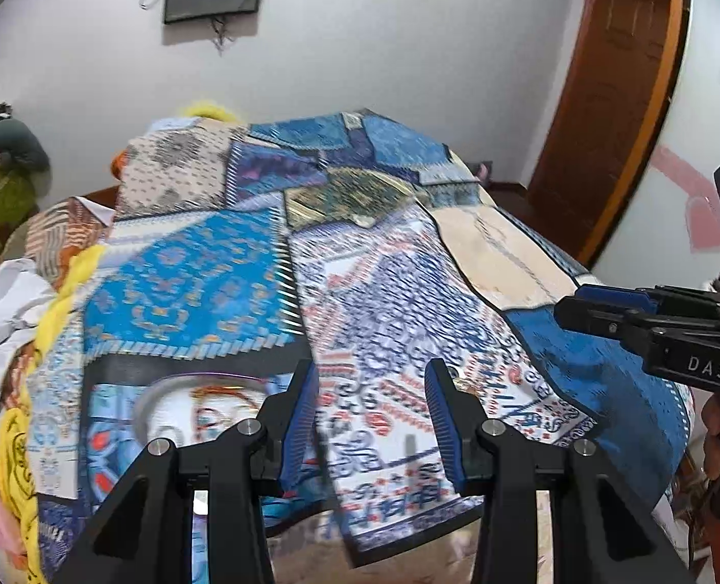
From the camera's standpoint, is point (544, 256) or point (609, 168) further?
point (609, 168)

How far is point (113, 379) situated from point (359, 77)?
1507 millimetres

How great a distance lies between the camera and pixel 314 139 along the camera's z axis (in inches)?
27.81

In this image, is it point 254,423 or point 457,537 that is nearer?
point 254,423

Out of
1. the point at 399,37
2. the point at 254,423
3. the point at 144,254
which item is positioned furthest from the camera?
the point at 399,37

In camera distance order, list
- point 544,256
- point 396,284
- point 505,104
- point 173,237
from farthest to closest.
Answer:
point 505,104, point 544,256, point 173,237, point 396,284

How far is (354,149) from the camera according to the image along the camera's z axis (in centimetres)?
68.7

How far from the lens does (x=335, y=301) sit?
27.7 cm

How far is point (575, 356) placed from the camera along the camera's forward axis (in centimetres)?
21.8

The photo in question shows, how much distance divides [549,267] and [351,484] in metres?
0.34

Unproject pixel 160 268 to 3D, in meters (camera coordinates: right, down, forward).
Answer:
(-0.207, -0.024, 0.278)

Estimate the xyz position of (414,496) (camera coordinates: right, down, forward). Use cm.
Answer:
(2.8, 10.8, 13.8)

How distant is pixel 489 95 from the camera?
1457 mm

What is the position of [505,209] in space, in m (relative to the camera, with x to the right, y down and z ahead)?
(0.954, -0.546, 1.863)

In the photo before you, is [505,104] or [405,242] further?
[505,104]

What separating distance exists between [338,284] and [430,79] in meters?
1.53

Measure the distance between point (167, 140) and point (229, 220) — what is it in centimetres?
29.2

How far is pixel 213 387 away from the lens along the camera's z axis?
0.19m

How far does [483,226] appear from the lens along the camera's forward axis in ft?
1.31

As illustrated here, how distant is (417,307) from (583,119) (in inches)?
79.98

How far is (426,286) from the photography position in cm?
25.3

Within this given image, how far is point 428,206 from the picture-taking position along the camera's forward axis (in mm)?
498

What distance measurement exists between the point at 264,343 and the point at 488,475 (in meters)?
0.22
